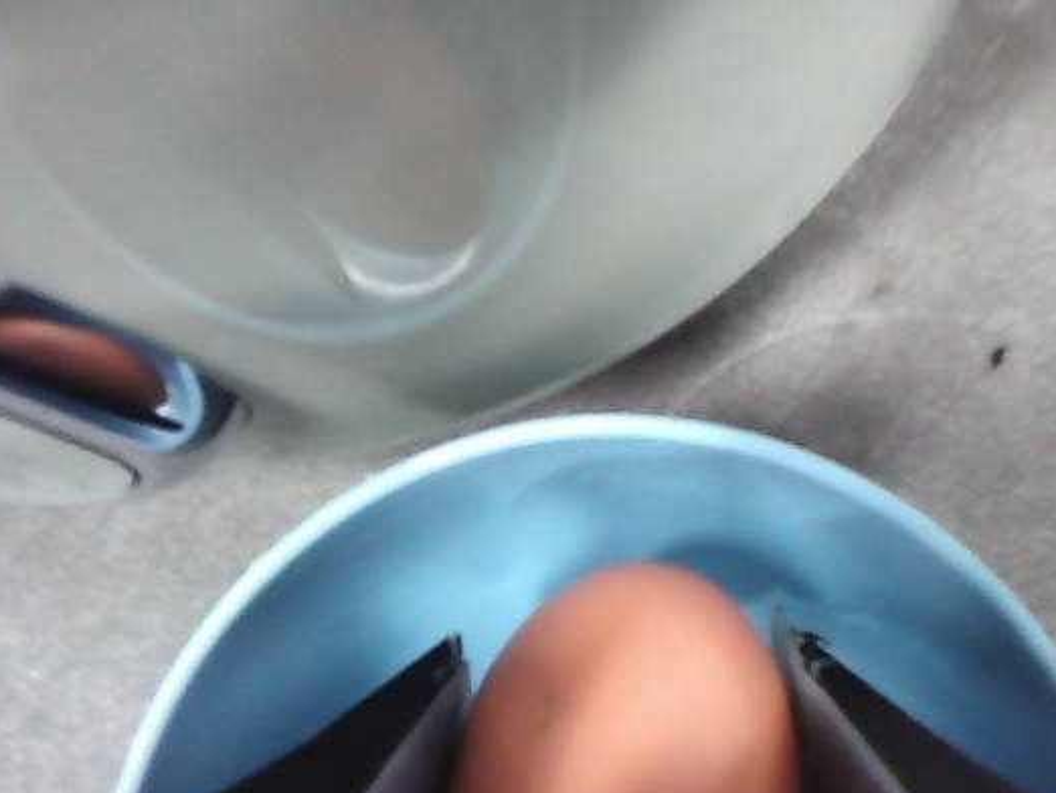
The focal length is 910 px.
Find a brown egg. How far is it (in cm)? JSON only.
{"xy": [630, 763], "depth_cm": 9.5}
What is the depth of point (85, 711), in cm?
16.6
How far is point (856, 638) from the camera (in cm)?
14.1
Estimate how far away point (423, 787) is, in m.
0.10
